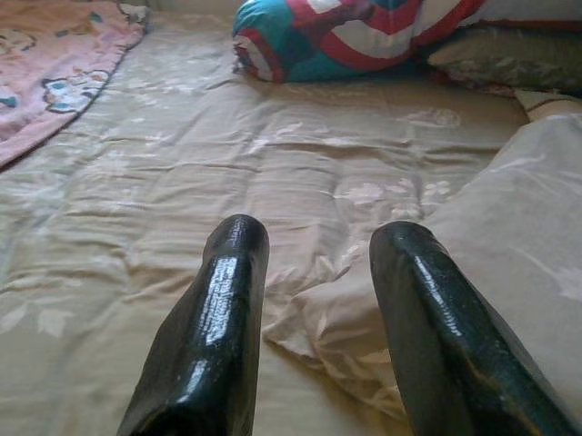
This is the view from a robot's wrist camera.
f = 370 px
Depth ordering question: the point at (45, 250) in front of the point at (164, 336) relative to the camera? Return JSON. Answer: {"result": false}
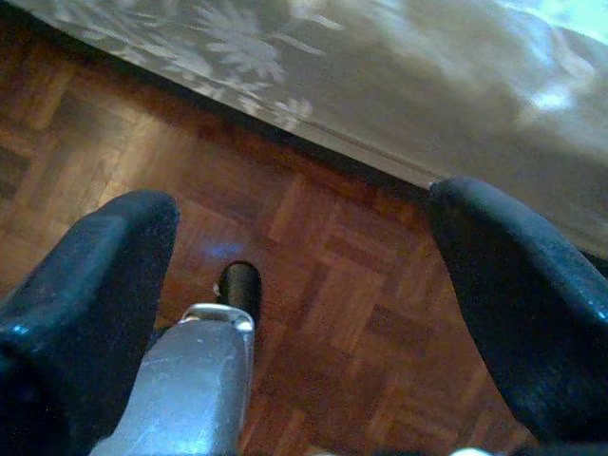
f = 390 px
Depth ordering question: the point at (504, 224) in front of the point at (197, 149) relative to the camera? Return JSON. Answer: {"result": true}
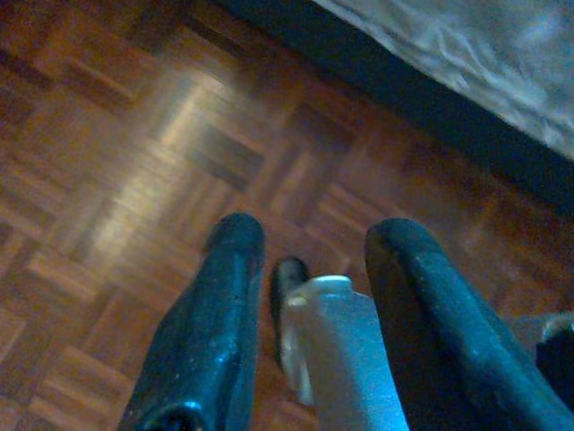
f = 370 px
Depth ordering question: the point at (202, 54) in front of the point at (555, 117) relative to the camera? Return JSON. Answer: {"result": false}
